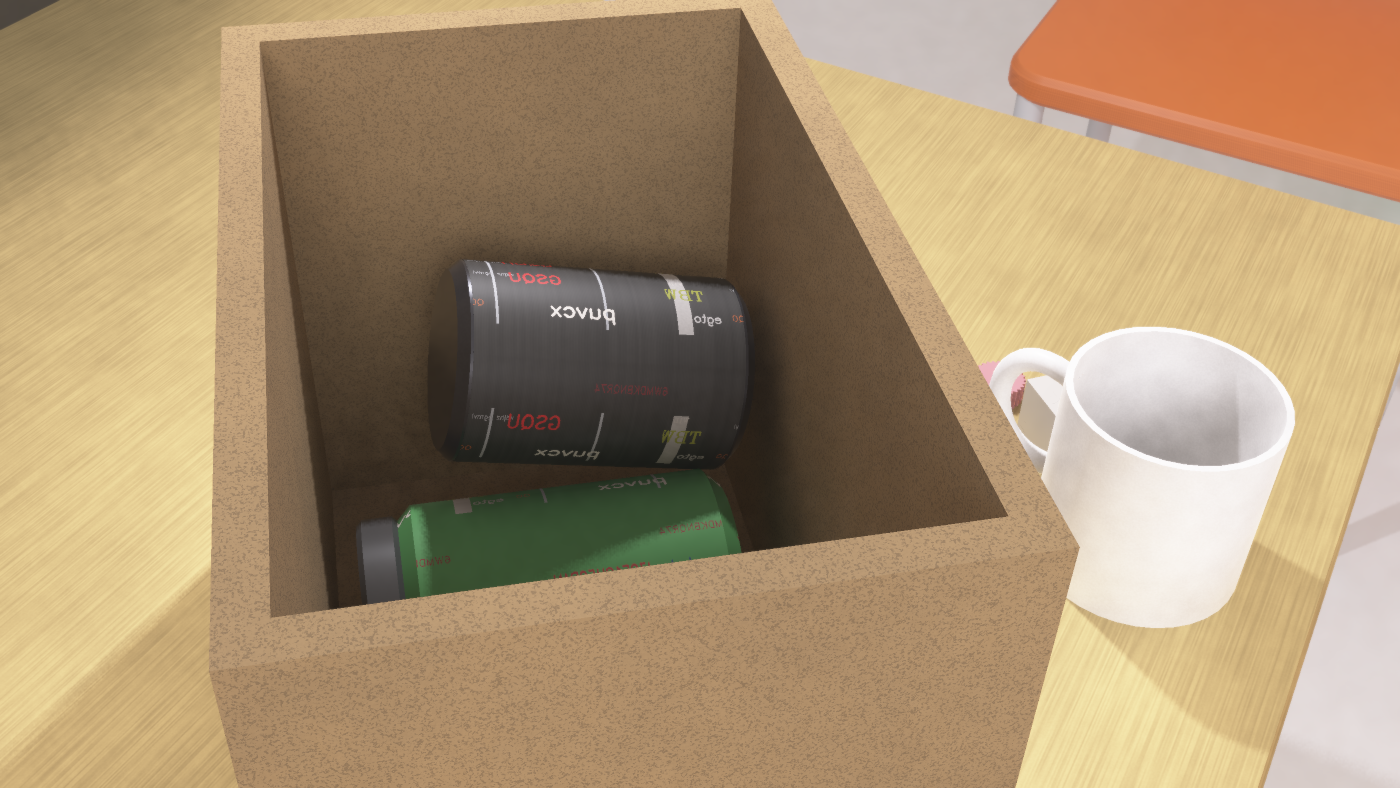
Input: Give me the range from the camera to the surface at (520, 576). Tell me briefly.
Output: Approximately 550 mm.
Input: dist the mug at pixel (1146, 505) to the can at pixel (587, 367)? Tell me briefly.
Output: roughly 226 mm
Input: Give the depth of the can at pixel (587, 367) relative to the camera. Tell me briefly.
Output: 554 mm, roughly.
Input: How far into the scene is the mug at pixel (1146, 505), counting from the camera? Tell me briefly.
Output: Maybe 609 mm.
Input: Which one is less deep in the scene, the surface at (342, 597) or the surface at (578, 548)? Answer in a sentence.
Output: The surface at (578, 548) is nearer.
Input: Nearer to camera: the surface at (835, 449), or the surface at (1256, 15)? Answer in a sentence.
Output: That's the surface at (835, 449).
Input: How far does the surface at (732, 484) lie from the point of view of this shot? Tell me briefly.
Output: Maybe 700 mm.
